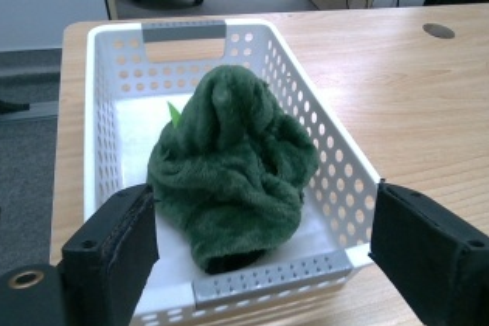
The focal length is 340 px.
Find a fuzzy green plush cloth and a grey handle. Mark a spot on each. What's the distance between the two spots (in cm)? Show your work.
Fuzzy green plush cloth: pixel (233, 165), depth ≈ 21.2 cm
Grey handle: pixel (166, 31), depth ≈ 31.3 cm
Difference in the image plane ≈ 14.4 cm
Depth difference = 31.3 - 21.2 = 10.1 cm
Total distance = √(difference in the image plane² + depth difference²) = √(14.4² + 10.1²) = 17.6 cm
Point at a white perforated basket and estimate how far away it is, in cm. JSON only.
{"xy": [137, 79], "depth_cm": 33.7}
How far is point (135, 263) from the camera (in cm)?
8.5
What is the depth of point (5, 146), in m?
1.101
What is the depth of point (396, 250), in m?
0.090
